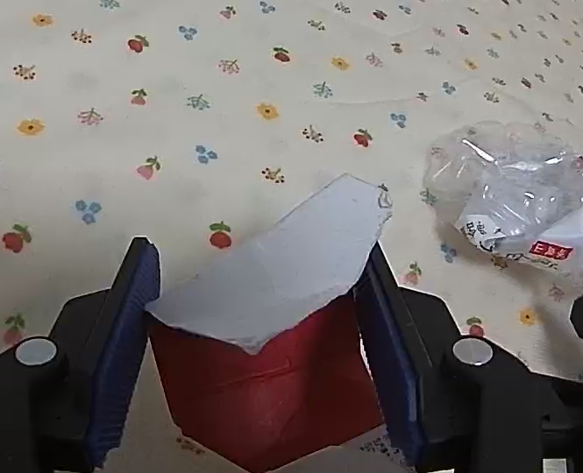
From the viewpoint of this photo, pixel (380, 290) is 104 millimetres away.
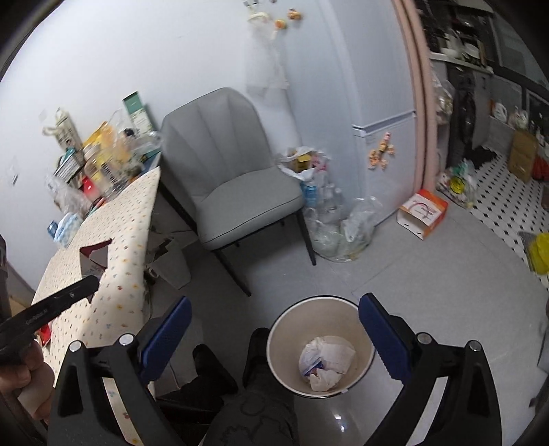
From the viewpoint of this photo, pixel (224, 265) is 868 millimetres away.
